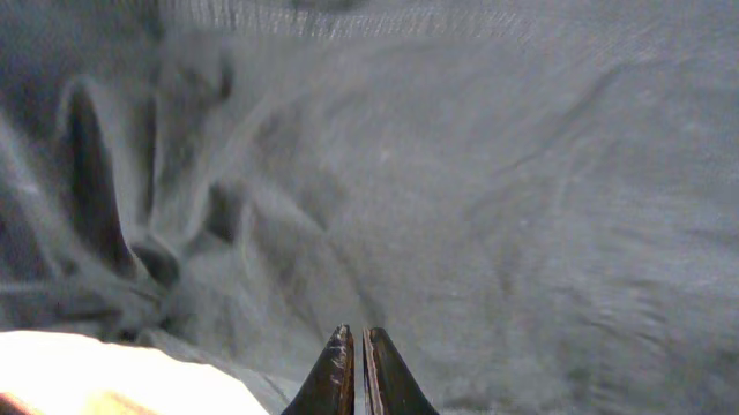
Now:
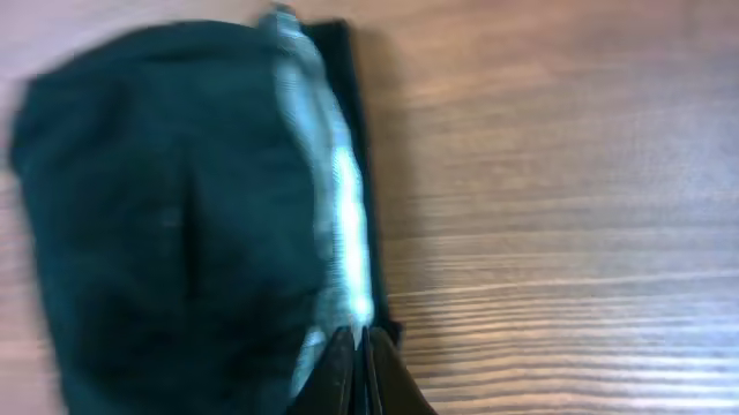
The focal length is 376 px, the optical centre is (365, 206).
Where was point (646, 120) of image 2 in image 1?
out of view
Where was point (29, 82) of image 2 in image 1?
out of view
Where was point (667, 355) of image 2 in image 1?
out of view
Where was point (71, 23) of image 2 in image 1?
out of view
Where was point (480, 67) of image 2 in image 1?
out of view
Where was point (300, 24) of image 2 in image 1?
out of view
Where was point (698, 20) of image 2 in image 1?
out of view
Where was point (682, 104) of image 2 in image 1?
out of view
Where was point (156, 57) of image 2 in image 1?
out of view
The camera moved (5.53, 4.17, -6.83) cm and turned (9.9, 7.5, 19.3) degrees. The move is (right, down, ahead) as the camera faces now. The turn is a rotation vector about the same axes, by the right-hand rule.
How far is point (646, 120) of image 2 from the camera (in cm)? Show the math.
Match in image 1: out of view, so can't triangulate
Depth by eye ≈ 20.8 cm
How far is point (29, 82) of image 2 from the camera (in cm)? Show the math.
Match in image 1: out of view, so can't triangulate
Depth by eye ≈ 29.3 cm
